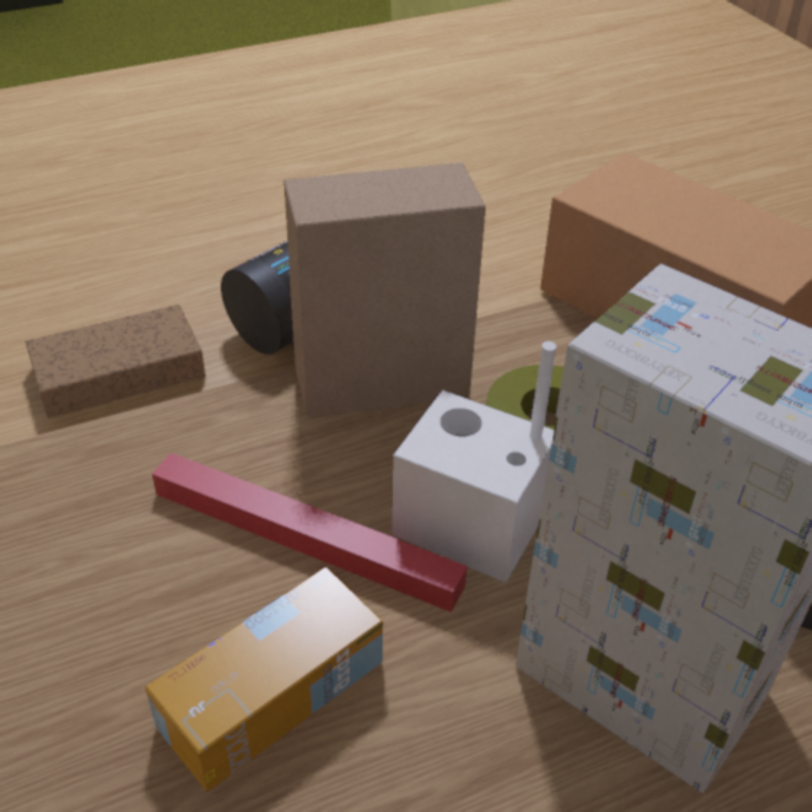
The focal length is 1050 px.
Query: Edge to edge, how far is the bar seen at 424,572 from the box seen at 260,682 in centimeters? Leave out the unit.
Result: 2.4
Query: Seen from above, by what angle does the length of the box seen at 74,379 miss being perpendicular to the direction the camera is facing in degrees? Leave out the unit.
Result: 24
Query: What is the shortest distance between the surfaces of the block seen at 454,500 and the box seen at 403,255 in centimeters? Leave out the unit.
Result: 5.2
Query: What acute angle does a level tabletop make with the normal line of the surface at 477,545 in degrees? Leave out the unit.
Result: 0
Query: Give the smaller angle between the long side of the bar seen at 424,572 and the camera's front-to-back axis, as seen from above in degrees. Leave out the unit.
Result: 66
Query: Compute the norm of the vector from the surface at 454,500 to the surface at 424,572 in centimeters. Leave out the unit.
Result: 3.6
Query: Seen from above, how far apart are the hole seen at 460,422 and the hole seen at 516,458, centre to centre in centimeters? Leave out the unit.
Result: 3.4
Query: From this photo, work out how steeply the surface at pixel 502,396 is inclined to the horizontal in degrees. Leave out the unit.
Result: 0
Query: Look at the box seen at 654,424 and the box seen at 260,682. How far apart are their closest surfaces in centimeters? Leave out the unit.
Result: 5.9
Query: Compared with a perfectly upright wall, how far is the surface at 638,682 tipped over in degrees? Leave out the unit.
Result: 0
